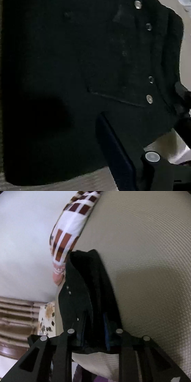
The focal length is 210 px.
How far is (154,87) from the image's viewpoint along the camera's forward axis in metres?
0.241

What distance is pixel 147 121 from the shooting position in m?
0.221

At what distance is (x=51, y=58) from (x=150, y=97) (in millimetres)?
137

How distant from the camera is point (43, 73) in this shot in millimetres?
126

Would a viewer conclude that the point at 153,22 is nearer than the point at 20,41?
No

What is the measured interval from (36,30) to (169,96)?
0.200m

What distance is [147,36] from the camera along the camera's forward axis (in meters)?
0.236

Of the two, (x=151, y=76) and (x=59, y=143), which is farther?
(x=151, y=76)

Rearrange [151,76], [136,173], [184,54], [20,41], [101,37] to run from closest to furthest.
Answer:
[136,173] → [20,41] → [101,37] → [151,76] → [184,54]

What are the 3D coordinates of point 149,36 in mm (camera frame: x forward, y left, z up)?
(239, -67, 66)

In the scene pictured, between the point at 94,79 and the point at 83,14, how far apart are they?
52 mm

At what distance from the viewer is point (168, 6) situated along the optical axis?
0.512 meters

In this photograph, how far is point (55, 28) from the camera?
0.137 m

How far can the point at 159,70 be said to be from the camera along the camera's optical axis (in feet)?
0.831

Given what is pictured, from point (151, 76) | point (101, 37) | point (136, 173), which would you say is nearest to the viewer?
point (136, 173)

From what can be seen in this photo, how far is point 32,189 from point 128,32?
6.63 inches

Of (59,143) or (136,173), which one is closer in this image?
(136,173)

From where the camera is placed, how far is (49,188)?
159 millimetres

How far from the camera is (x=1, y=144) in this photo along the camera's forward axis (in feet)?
0.440

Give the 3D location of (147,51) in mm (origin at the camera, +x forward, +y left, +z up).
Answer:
(234, -62, 47)

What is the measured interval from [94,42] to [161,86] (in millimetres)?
124

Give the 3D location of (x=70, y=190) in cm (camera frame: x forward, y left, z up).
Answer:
(17.4, 1.7, -8.5)

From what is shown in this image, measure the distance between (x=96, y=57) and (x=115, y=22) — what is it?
5.0 cm
